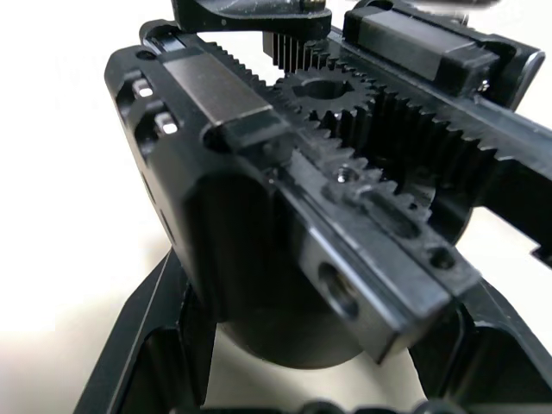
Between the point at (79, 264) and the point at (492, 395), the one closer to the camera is the point at (492, 395).
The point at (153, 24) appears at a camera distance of 3.1 inches.
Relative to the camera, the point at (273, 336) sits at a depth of 3.1 inches.
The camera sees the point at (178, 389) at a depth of 2.6 inches.
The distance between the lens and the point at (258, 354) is 3.5 inches.
